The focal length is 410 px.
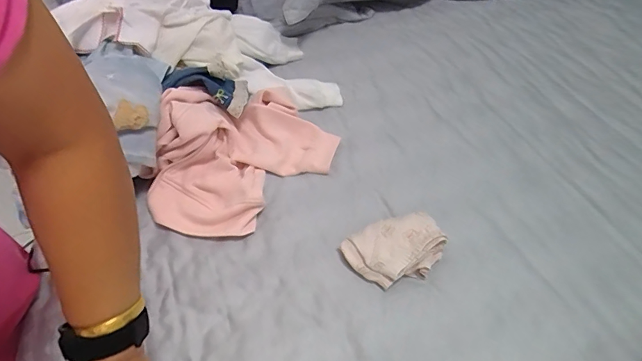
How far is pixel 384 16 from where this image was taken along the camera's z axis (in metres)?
1.025

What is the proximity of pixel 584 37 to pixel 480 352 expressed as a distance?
885 millimetres

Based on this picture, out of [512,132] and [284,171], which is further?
[512,132]

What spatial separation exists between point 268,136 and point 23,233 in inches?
16.70

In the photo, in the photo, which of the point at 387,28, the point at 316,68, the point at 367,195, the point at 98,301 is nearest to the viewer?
the point at 98,301

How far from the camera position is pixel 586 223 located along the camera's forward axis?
0.627 m

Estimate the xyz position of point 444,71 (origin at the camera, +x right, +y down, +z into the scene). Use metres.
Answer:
(0.271, -0.240, 0.892)

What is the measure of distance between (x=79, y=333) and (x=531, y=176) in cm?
67.9

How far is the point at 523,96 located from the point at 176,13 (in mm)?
714

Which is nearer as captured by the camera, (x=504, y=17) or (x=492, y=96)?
(x=492, y=96)

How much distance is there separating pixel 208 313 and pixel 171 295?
0.211ft

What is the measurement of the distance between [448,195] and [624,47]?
2.252ft

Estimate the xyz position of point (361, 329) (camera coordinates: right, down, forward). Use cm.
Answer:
(5.3, 19.4, 52.9)

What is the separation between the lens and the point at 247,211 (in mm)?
630

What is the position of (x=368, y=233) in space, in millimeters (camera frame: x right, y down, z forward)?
(70, 79, 598)

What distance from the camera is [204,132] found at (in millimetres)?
629

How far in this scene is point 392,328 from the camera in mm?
531

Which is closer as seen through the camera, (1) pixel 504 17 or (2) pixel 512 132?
(2) pixel 512 132

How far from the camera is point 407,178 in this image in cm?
70.1

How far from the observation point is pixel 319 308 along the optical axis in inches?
21.62

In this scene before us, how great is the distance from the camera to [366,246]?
22.80 inches

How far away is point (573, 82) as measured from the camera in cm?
88.2

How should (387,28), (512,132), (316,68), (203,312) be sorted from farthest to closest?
1. (387,28)
2. (316,68)
3. (512,132)
4. (203,312)
